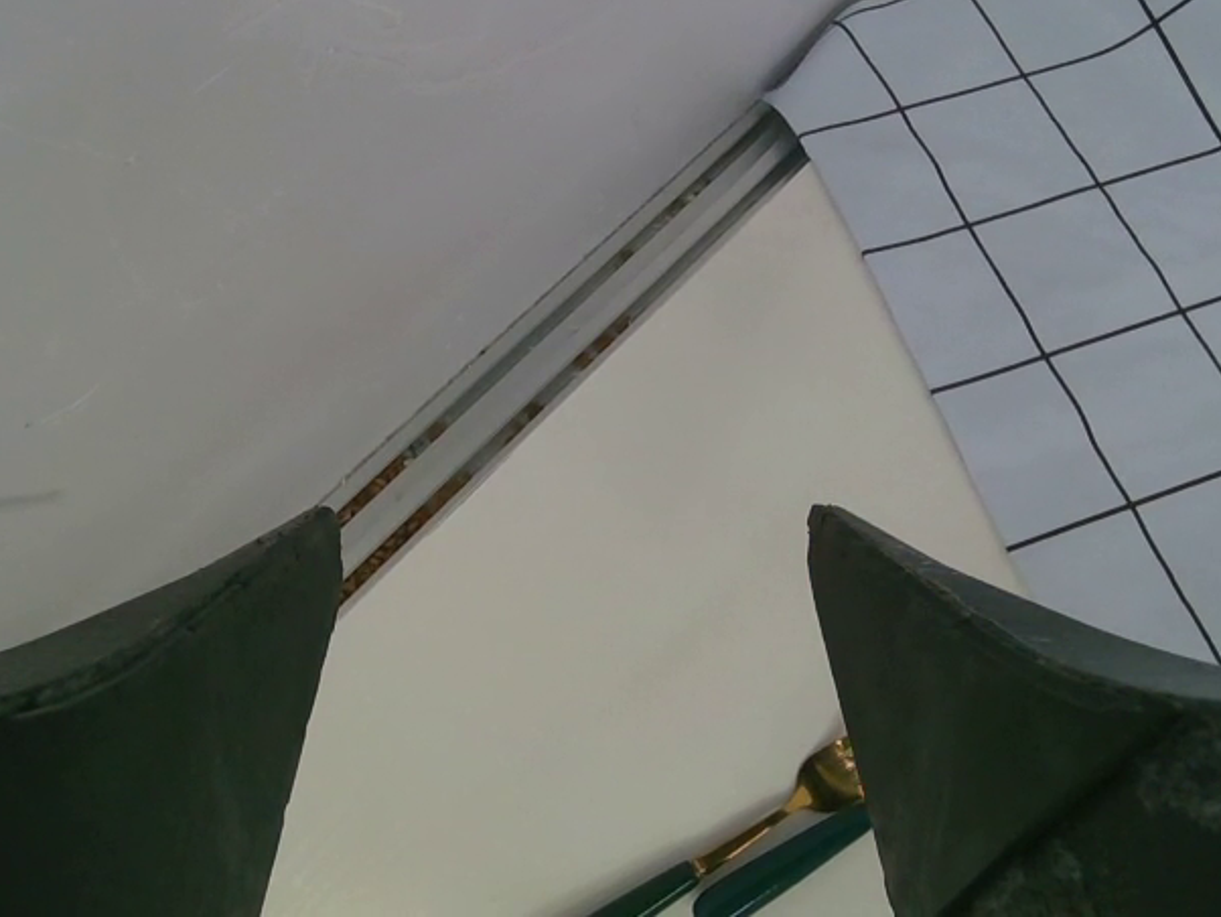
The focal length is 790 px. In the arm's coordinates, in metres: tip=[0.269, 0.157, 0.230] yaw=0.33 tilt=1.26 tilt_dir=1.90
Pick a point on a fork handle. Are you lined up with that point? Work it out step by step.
Fork handle: pixel (666, 887)
Spot straight below the gripper: (578, 656)
Error right in the image ≈ 0.034 m
Error up in the image ≈ -0.091 m
Image right, in the arm's axes = (cos(yaw), sin(yaw)) = (cos(0.33), sin(0.33)) = (0.946, 0.324)
Image up, in the arm's axes = (-sin(yaw), cos(yaw)) = (-0.324, 0.946)
Move = error right · image right + error up · image up = 0.034 · (0.946, 0.324) + (-0.091) · (-0.324, 0.946) = (0.062, -0.075) m
Target = tip + move = (0.269, 0.157) + (0.062, -0.075) = (0.331, 0.082) m
Distance to move = √(0.062² + (-0.075)²) = 0.097 m
Lined up (within 0.02 m)? 0.097 ≥ 0.02, so no
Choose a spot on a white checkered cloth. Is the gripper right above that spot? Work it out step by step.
White checkered cloth: pixel (1009, 124)
Spot straight below the gripper: (578, 656)
Error right in the image ≈ 0.252 m
Error up in the image ≈ 0.295 m
Image right, in the arm's axes = (cos(yaw), sin(yaw)) = (cos(0.33), sin(0.33)) = (0.946, 0.324)
Image up, in the arm's axes = (-sin(yaw), cos(yaw)) = (-0.324, 0.946)
Move = error right · image right + error up · image up = 0.252 · (0.946, 0.324) + 0.295 · (-0.324, 0.946) = (0.143, 0.361) m
Target = tip + move = (0.269, 0.157) + (0.143, 0.361) = (0.412, 0.518) m
Distance to move = √(0.143² + 0.361²) = 0.388 m
Lined up (within 0.02 m)? 0.388 ≥ 0.02, so no
